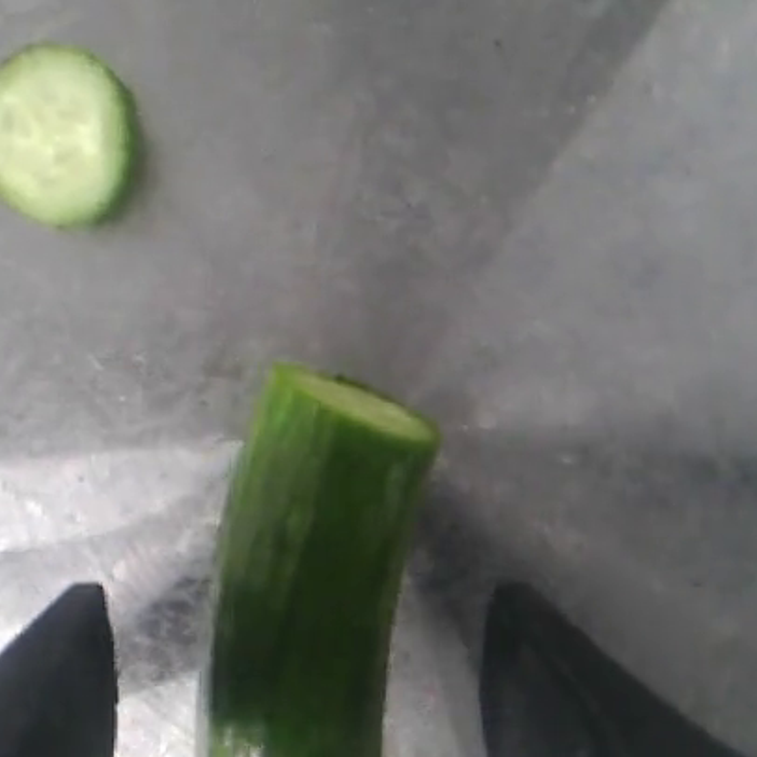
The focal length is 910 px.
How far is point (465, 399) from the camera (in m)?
0.135
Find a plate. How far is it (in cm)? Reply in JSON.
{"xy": [664, 280], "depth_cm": 13.5}
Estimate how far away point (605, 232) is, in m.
0.135
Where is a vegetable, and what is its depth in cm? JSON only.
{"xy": [317, 523], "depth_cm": 11.1}
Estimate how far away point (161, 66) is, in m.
0.134
